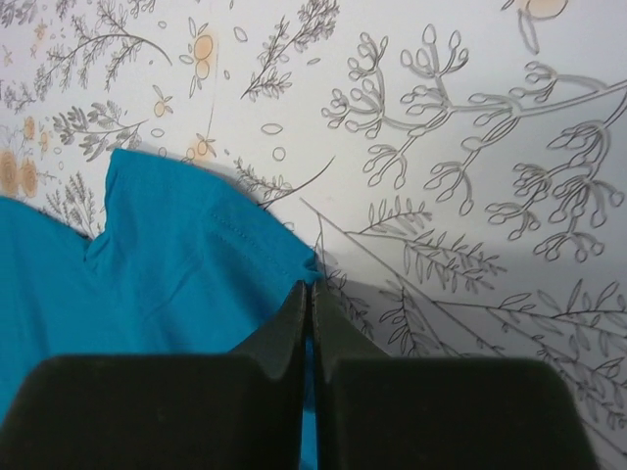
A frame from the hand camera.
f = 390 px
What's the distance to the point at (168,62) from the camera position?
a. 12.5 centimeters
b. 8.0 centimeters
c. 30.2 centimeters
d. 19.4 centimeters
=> d
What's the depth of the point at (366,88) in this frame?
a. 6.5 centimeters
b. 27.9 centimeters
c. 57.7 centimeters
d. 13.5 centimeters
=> d
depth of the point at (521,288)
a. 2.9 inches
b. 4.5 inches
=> b
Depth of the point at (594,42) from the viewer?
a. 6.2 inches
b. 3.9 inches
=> b
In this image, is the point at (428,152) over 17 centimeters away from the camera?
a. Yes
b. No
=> b
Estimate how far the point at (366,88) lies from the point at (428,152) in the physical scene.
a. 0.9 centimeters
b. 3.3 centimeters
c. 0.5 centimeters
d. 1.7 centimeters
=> b
